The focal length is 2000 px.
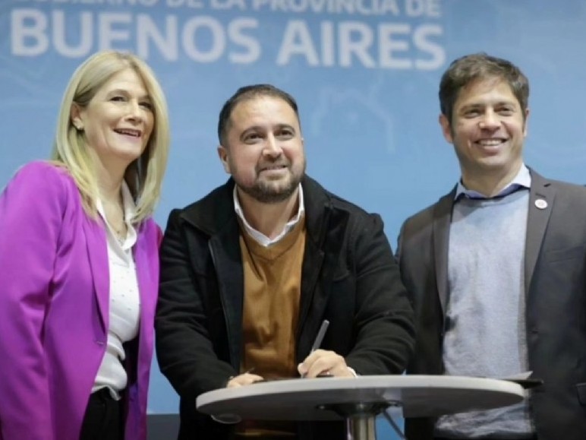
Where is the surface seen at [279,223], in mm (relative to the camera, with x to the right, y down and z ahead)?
(-37, 8, 5498)

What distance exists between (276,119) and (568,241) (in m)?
0.93

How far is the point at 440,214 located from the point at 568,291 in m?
0.60

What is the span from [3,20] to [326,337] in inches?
77.7

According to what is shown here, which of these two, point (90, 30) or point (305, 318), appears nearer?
point (305, 318)

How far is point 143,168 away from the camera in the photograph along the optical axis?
5741 mm

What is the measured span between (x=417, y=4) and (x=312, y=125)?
0.66 metres

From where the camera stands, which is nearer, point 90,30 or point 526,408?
point 526,408

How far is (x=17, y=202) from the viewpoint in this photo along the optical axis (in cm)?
505

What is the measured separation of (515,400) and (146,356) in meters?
1.43

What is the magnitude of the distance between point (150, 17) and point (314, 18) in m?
0.62

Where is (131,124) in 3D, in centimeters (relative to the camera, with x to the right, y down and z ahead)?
(-45, -26, 553)

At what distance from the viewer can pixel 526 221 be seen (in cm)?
586

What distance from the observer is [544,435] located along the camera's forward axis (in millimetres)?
5502

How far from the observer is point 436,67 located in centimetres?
709

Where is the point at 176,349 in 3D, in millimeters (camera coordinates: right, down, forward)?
(-294, 327, 5032)

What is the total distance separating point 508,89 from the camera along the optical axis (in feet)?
19.9

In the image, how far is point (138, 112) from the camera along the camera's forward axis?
18.1ft

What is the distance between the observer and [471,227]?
19.5 feet

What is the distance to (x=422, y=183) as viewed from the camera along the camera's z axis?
274 inches

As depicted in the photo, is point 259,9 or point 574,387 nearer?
point 574,387
